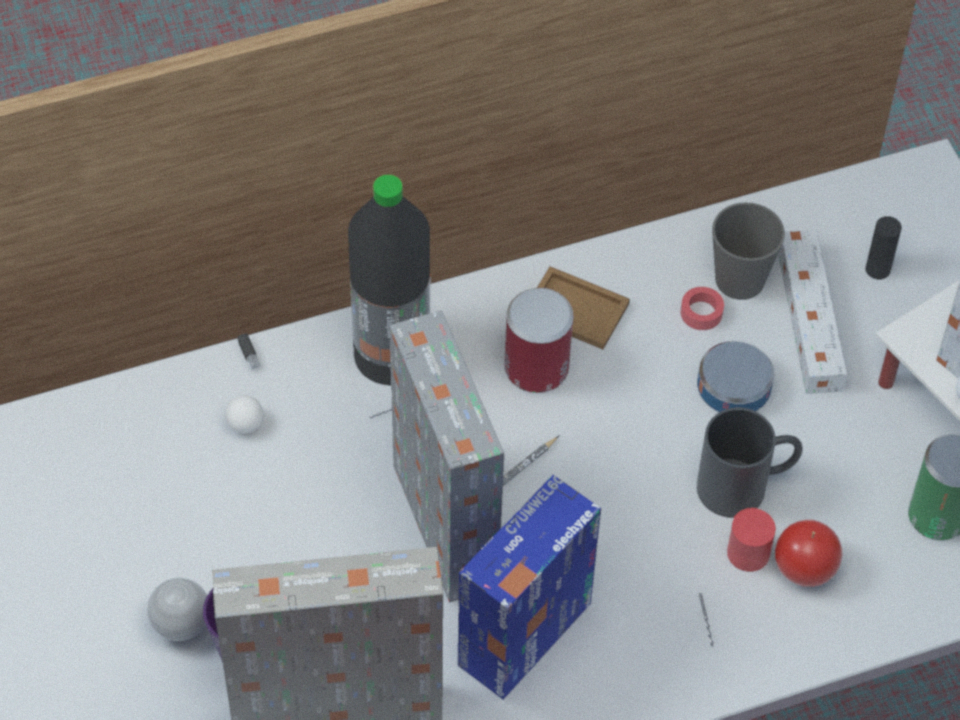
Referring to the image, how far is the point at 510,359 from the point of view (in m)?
2.800

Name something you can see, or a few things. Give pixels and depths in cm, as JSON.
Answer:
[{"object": "box", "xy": [527, 586], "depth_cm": 246.1}, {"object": "ball", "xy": [177, 609], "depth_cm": 259.9}]

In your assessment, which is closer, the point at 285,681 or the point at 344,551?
the point at 285,681

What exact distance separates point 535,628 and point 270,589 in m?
0.333

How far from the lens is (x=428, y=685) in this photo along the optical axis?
251.1 cm

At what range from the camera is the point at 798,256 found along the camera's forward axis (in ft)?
9.512

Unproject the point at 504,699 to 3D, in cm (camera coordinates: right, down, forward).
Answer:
(2.6, 35.6, 261.6)

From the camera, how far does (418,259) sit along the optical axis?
265.7 centimetres

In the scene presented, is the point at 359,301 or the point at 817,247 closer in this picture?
the point at 359,301

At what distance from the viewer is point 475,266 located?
3.182 meters

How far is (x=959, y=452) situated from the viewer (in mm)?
2652

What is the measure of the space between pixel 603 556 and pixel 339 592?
0.446 m

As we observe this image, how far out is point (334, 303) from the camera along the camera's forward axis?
3.140 m

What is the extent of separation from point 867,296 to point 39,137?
96.8cm

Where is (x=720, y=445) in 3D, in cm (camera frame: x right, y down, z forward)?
(26.5, 9.4, 275.3)

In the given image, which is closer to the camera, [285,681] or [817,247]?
[285,681]

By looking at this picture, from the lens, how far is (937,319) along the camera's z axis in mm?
2790

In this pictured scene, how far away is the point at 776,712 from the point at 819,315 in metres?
0.880
